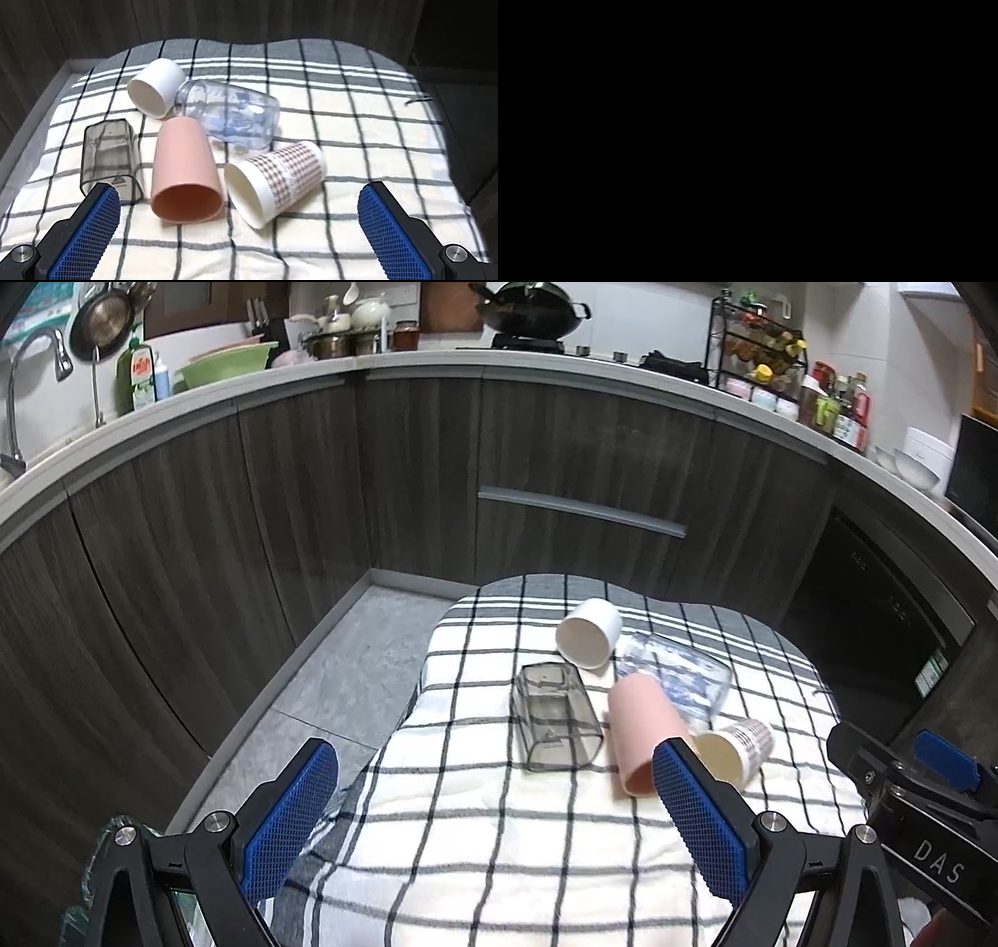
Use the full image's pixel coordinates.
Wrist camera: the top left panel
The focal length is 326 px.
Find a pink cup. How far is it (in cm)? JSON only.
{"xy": [185, 169], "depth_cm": 30.8}
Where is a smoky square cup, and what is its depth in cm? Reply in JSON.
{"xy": [112, 158], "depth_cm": 38.6}
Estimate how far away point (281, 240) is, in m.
0.31
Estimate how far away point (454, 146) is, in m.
0.73
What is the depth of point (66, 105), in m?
0.48
